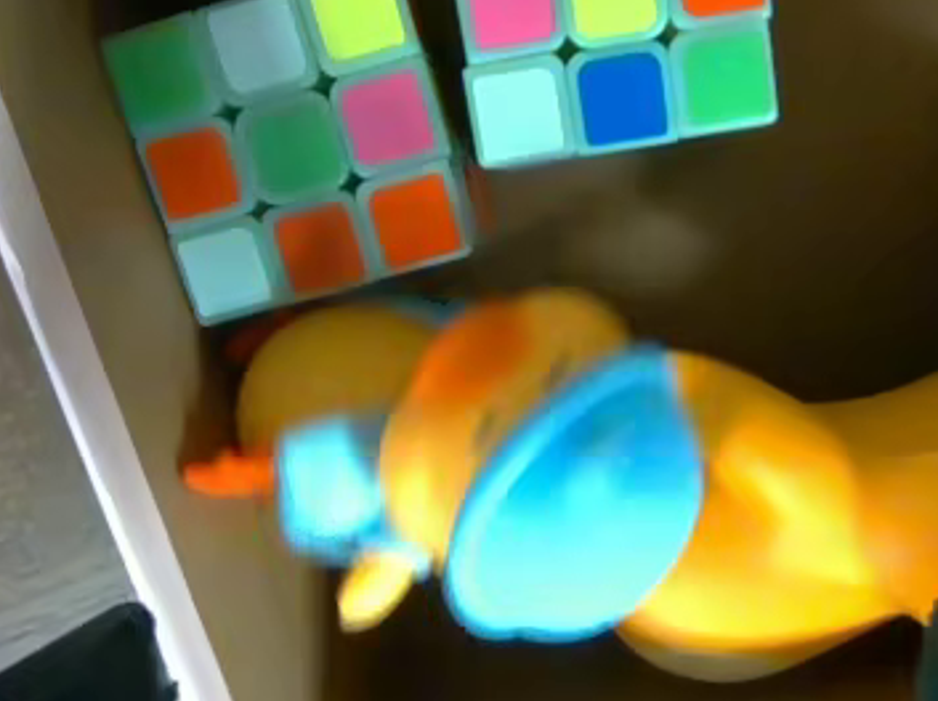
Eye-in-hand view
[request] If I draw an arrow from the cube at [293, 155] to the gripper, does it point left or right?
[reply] right
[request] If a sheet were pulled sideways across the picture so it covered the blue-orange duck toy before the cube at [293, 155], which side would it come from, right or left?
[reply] right
